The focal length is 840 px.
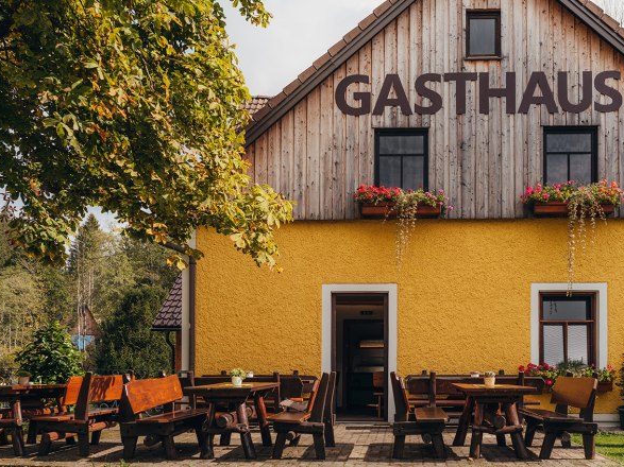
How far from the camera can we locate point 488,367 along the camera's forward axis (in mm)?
14276

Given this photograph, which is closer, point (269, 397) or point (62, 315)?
point (269, 397)

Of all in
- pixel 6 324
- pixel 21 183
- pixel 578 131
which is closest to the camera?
pixel 21 183

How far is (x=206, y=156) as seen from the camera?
11065 mm

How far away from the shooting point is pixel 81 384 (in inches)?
429

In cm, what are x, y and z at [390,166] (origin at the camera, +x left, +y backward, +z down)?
(-138, -1472, -119)

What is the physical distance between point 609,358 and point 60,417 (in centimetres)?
891

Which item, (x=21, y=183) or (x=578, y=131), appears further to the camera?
(x=578, y=131)

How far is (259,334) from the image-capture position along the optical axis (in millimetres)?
14624

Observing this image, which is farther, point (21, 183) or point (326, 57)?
point (326, 57)

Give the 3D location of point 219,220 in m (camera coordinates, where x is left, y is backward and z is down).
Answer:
(1.27, -11.48, -0.18)

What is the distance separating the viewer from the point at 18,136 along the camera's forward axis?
10.3 m

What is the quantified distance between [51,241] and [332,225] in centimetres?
552

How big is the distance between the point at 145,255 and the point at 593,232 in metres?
53.3

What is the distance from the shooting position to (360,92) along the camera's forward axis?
1476cm

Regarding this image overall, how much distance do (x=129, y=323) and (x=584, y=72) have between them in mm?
23848

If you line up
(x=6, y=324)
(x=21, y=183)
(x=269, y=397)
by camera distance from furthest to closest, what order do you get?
(x=6, y=324)
(x=269, y=397)
(x=21, y=183)

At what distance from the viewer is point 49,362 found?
1376cm

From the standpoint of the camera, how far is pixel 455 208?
47.1 ft

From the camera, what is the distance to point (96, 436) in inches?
450

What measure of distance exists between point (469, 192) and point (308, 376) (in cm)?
416

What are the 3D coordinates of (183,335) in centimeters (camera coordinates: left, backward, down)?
(229, -1491, 182)

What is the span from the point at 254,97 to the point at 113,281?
166 ft
